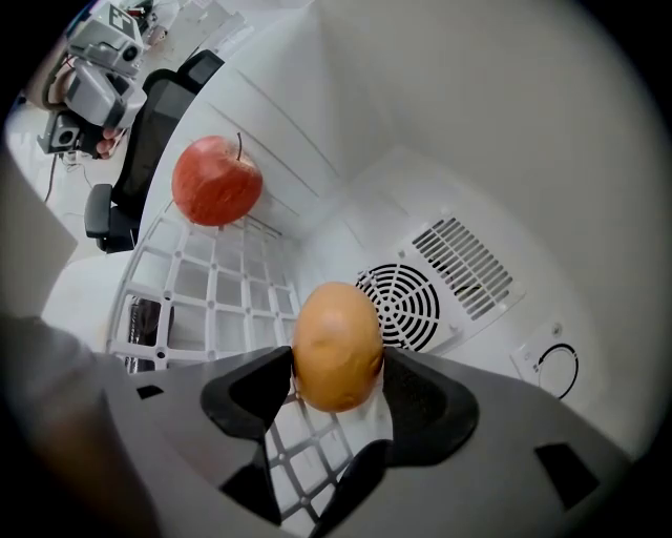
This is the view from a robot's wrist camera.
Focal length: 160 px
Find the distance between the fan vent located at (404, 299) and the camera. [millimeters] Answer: 123 millimeters
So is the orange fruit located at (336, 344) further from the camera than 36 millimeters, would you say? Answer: yes
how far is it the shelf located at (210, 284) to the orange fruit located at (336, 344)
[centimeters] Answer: 10.4 centimeters
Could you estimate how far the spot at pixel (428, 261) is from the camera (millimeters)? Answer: 127 millimeters
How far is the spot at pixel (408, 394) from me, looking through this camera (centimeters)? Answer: 5.9 centimeters
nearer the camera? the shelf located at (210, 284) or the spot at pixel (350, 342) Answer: the spot at pixel (350, 342)
